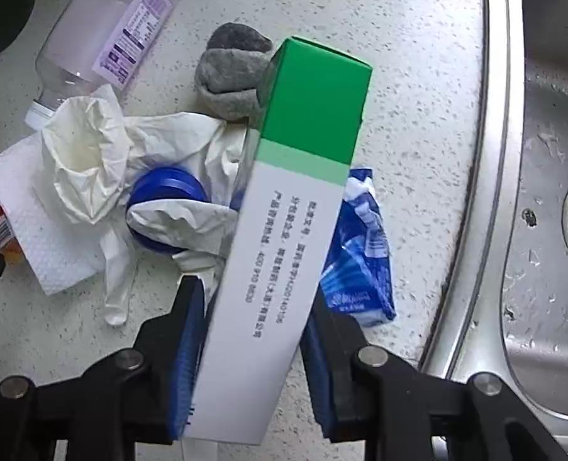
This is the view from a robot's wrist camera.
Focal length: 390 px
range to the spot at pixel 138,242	19.9cm
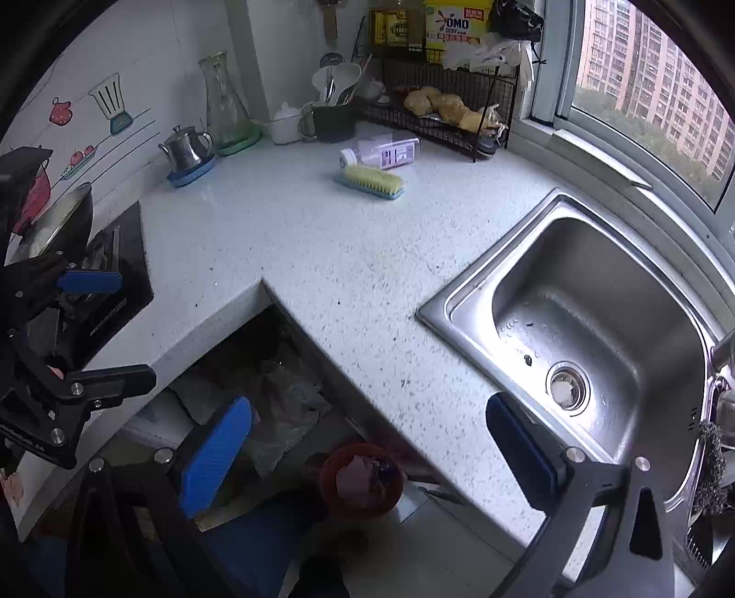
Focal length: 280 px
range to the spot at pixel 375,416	22.9cm
